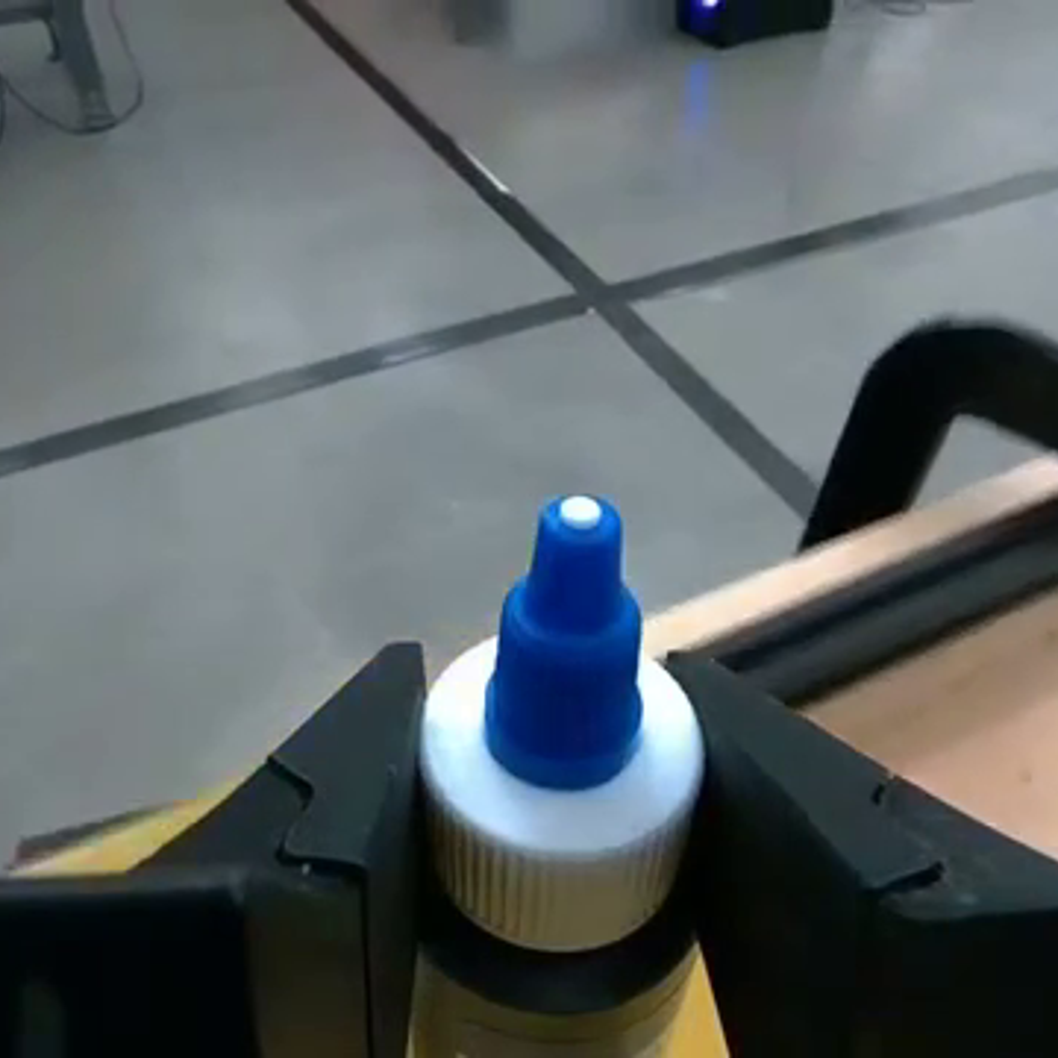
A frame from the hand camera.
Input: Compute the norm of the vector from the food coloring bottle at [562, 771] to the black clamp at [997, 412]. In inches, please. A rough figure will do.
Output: 10
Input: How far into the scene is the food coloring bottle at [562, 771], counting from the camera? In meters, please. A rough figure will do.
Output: 0.08
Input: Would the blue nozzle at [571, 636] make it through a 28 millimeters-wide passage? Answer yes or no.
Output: Yes
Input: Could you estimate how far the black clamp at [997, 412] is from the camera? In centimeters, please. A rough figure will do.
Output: 28
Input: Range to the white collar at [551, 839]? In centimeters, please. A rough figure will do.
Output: 8
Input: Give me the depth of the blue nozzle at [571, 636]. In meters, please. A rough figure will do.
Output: 0.08
